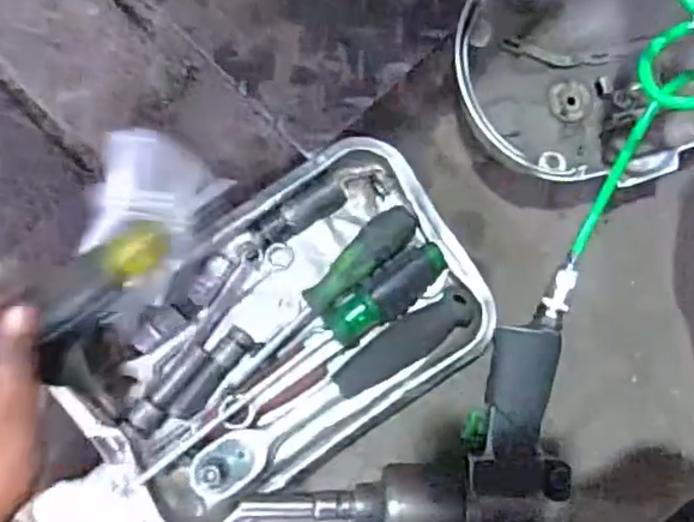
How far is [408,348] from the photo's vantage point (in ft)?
1.923

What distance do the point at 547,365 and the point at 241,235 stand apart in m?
0.262

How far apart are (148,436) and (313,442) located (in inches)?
4.70

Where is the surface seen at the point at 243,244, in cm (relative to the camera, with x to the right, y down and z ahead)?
(-7.6, -1.3, 58.5)

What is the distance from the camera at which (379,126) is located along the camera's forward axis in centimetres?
59.5

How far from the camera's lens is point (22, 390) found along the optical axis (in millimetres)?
433

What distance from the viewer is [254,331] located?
59.3 cm

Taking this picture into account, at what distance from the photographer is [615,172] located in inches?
20.64

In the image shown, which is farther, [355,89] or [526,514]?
[355,89]

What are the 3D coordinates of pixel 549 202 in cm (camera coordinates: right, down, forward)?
(18.9, -5.5, 64.2)

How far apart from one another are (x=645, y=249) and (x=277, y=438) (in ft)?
1.148

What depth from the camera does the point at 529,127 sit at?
1.916 feet

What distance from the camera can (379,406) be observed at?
1.896ft

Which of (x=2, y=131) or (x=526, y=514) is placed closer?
(x=526, y=514)

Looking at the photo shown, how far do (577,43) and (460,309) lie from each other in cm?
24.8

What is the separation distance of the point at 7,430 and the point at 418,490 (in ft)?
0.890

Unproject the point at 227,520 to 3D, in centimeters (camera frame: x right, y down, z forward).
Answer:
(-8.5, 19.4, 56.7)

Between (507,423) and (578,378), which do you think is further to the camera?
(578,378)

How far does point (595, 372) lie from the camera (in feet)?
1.999

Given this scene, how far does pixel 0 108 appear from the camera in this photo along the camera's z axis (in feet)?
2.011

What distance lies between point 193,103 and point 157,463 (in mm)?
281
